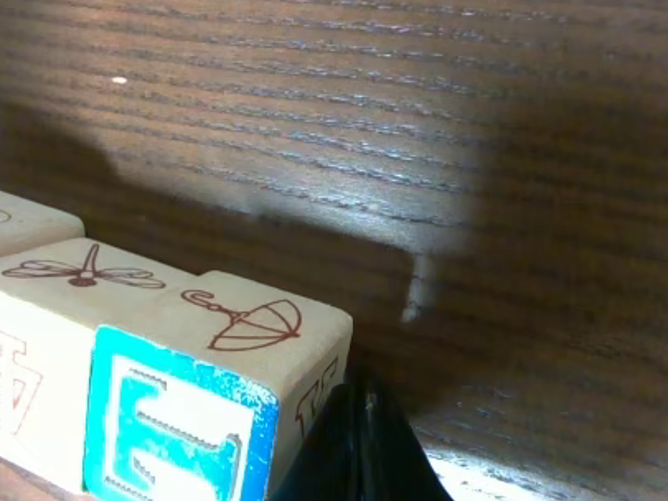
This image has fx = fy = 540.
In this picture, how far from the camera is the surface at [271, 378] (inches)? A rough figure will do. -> ~3 inches
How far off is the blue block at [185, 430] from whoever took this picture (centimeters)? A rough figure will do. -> ~7 centimeters
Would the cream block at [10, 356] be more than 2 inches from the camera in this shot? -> yes
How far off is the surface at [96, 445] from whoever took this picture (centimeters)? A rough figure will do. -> ~8 centimeters
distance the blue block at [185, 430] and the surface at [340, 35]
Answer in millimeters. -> ~64 millimeters
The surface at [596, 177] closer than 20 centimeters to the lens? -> yes
